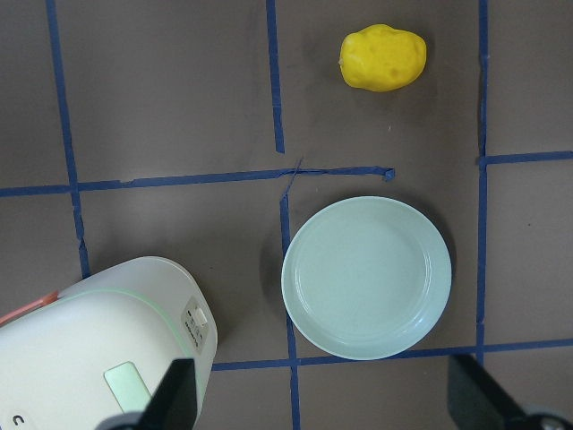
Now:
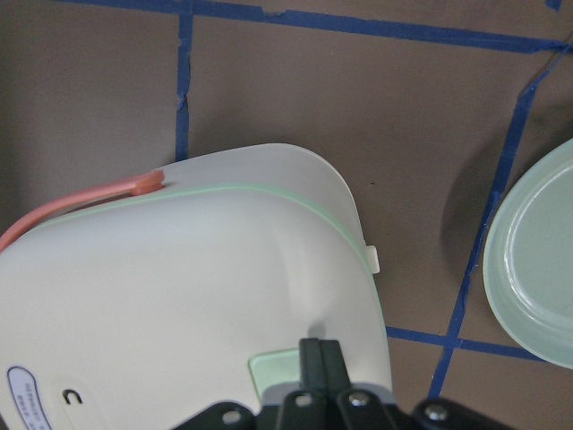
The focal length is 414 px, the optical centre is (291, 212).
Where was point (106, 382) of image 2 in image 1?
[35, 407]
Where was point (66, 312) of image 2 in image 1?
[10, 371]
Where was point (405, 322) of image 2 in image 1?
[259, 356]
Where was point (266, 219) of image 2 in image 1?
[103, 304]
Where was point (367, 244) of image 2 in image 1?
[219, 307]
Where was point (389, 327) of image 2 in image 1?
[249, 361]
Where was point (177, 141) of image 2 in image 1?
[82, 266]
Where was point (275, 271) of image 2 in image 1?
[109, 328]
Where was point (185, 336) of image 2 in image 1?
[72, 370]
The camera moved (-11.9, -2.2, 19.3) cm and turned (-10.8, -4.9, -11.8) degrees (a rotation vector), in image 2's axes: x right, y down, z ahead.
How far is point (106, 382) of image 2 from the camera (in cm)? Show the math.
Match in image 1: (35, 407)
Lens distortion: small
Without the rotation = (35, 407) rotated by (10.8, 4.9, 11.8) degrees = (71, 266)
Parallax in y = 266 - 382 = -116 px
Pixels from centre = 266 - 212 = 54 px
Depth = (focal length * move down - pixels from centre * move ahead) / parallax = (414 * (-2.2) - 54 * 19.3) / (-116) = (-910.8 - 1042.2) / (-116) = -1953 / (-116) = 16.8 cm
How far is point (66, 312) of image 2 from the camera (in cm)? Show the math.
Match in image 1: (10, 371)
Lens distortion: small
Without the rotation = (10, 371) rotated by (10.8, 4.9, 11.8) degrees = (52, 230)
Parallax in y = 230 - 312 = -82 px
Pixels from centre = 230 - 212 = 18 px
Depth = (focal length * move down - pixels from centre * move ahead) / parallax = (414 * (-2.2) - 18 * 19.3) / (-82) = (-910.8 - 347.4) / (-82) = -1258.2 / (-82) = 15.3 cm
